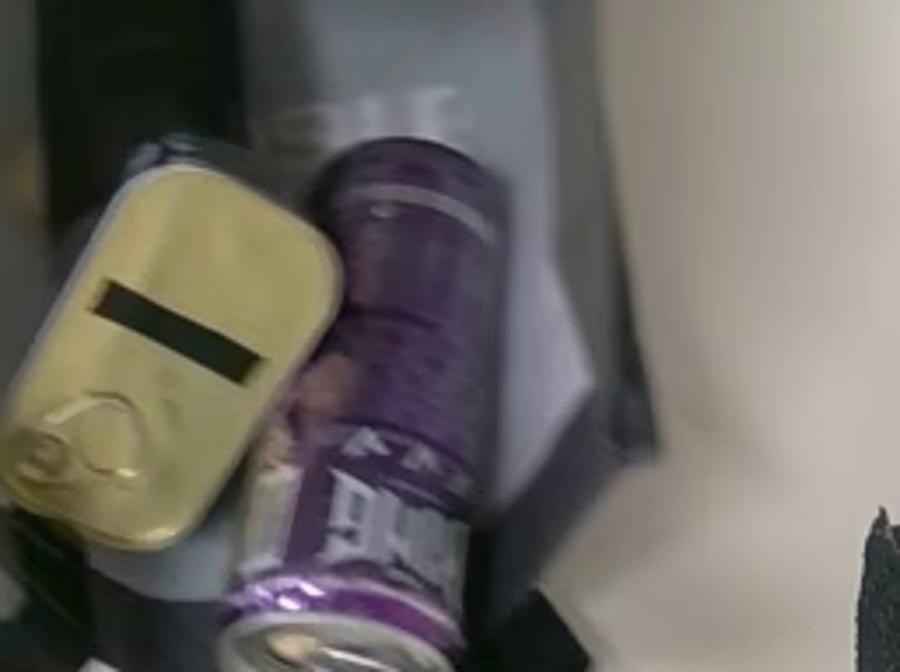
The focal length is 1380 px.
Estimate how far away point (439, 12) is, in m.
0.476
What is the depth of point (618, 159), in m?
0.447
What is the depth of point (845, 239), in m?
0.423
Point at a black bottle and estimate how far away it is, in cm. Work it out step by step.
Location: (138, 50)
Opposite edges: (38, 62), (244, 52)
Apparent size = sqrt((244 - 38)^2 + (62 - 52)^2) = 206 px
True size ≈ 6.1 cm
Depth = focal length * true size / apparent size = 1380 * 6.1 / 206 = 40.9 cm
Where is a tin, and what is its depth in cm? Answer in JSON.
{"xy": [173, 344], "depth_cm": 33.5}
